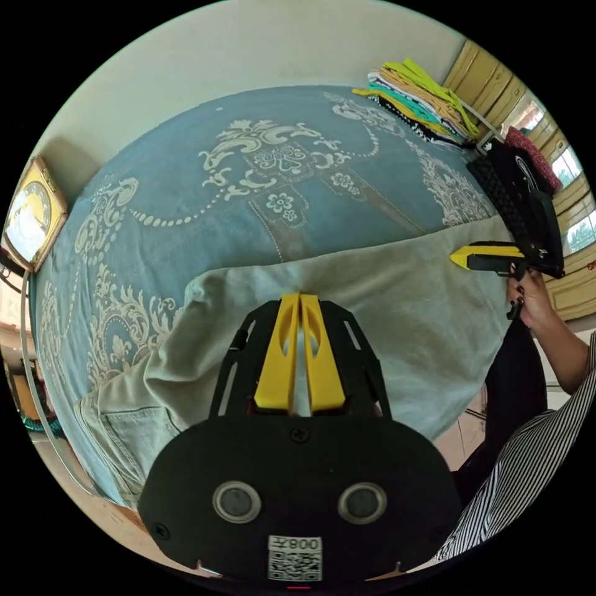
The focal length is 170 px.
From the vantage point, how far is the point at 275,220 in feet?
1.013

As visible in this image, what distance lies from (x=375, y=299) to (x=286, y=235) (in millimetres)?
190

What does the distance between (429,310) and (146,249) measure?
1.886 ft

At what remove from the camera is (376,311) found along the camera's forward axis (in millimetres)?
257

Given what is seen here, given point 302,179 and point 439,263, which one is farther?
point 302,179

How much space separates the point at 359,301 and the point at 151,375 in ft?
1.067

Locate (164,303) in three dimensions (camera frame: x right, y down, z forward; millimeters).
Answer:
(-253, 0, 267)

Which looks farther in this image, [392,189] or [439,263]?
[392,189]

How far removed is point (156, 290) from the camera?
0.269m

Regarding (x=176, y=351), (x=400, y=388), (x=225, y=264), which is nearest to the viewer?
(x=176, y=351)

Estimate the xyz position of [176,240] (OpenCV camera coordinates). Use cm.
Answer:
(-25.0, -12.7, 28.8)

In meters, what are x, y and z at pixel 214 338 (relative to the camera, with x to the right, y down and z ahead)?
(-0.123, 0.050, 0.232)

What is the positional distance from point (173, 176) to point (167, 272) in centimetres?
29.1

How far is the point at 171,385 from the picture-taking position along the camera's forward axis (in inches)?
7.25

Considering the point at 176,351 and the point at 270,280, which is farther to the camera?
the point at 270,280

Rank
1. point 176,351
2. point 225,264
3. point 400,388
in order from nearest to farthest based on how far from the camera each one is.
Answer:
1. point 176,351
2. point 400,388
3. point 225,264

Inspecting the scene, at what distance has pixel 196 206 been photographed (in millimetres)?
303

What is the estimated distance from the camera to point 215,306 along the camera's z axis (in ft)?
0.804

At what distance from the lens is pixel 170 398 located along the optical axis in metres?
0.176

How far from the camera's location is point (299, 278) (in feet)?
0.885

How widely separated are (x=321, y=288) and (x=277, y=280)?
0.232 feet

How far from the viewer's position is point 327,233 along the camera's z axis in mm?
309

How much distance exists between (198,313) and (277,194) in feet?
0.906
